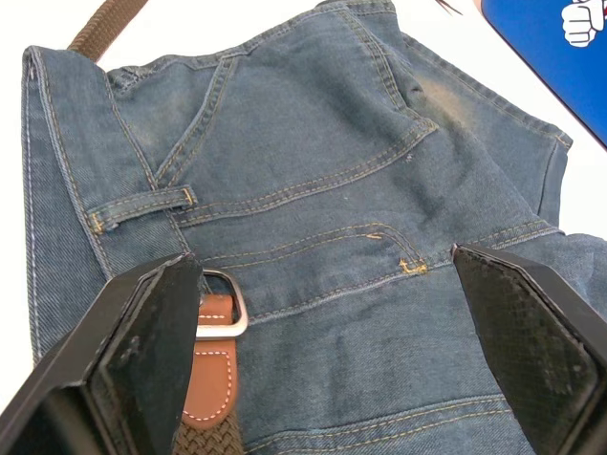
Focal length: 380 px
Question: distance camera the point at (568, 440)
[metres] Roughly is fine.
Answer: 0.06 m

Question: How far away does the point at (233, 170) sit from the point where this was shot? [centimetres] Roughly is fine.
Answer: 24 cm

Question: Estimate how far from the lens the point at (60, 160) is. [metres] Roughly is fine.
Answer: 0.19 m

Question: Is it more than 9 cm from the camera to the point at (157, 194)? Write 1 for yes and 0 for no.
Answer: 1

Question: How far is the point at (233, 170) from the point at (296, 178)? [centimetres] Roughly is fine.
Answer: 4 cm

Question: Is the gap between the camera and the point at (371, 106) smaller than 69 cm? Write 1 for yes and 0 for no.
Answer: 1

